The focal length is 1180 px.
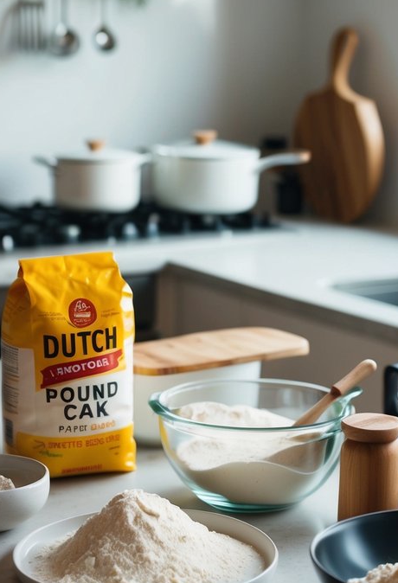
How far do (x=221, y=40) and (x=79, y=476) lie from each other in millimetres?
2210

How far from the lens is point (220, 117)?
3386 millimetres

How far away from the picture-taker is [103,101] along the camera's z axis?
3.19m

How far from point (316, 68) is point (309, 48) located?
66mm

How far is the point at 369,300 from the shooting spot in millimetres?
2335

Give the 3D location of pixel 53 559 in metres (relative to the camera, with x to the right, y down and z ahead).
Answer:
(-0.13, 0.24, 1.10)

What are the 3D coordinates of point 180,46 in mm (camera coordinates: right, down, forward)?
(-52, -685, 3281)

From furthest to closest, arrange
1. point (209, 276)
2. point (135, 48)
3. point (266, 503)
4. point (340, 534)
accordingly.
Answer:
point (135, 48)
point (209, 276)
point (266, 503)
point (340, 534)

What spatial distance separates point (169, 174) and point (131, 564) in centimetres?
191

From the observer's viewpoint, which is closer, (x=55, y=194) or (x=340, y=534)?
(x=340, y=534)

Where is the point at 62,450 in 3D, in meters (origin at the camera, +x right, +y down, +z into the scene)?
(-0.15, 0.17, 1.31)

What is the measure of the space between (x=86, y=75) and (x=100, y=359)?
1.97 meters

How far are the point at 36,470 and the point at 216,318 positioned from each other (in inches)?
53.0

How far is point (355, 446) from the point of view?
1.13m

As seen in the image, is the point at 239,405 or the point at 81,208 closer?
the point at 239,405

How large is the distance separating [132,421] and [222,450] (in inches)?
7.8

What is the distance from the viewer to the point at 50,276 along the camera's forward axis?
1.30 m

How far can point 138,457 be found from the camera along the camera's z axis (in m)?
1.42

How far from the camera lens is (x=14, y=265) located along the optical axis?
2471 mm

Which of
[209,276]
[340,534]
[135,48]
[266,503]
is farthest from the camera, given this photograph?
[135,48]

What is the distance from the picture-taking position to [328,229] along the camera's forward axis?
3.05 metres

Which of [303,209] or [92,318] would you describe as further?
[303,209]

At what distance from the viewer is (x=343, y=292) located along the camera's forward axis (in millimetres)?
2428
